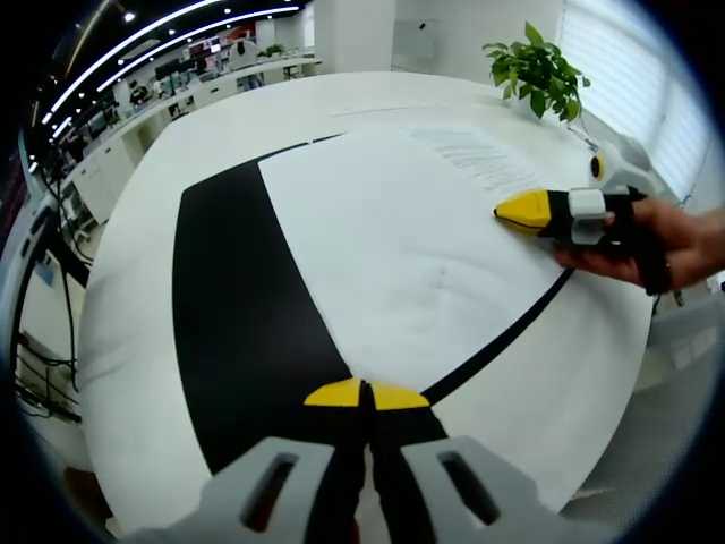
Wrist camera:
The distance between the lens and the spot at (291, 217) is 195 millimeters.
The distance between the lens and the spot at (252, 441) is 99 millimeters.
The distance between the lens and the spot at (404, 117) is 360 millimeters.
The distance between the lens and the spot at (332, 239) is 180 millimeters.
The distance between the lens and the spot at (300, 385) is 121 millimeters.
The distance between the lens and the spot at (416, 278) is 160 millimeters.
The spot at (245, 92) lies at roughly 609 millimeters from the camera.
The spot at (416, 278) lies at a distance from the spot at (252, 441) of about 148 millimeters.
